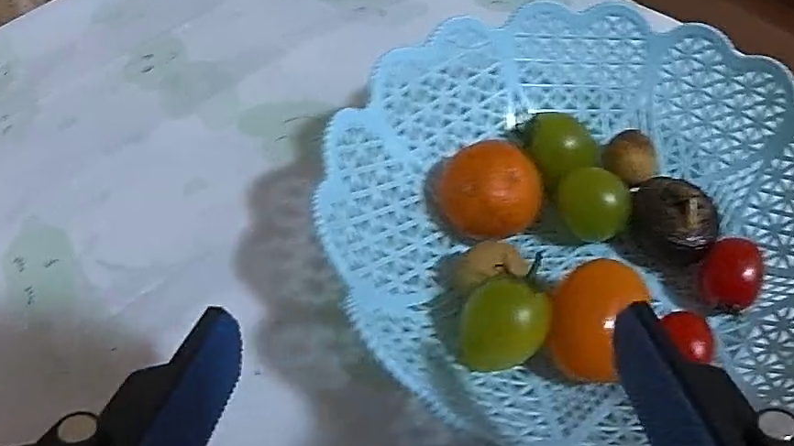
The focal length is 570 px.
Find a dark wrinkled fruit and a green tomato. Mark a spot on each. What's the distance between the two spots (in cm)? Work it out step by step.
Dark wrinkled fruit: at (674, 219), depth ≈ 20.0 cm
Green tomato: at (506, 318), depth ≈ 16.5 cm
Gap in the image plane ≈ 7.5 cm
Depth gap = 20.0 - 16.5 = 3.5 cm
Straight-line distance = √(gap in the image plane² + depth gap²) = √(7.5² + 3.5²) = 8.3 cm
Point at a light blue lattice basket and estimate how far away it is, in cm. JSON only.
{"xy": [725, 124], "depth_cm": 23.7}
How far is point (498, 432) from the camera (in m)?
0.12
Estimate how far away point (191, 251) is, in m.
0.23
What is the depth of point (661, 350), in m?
0.09
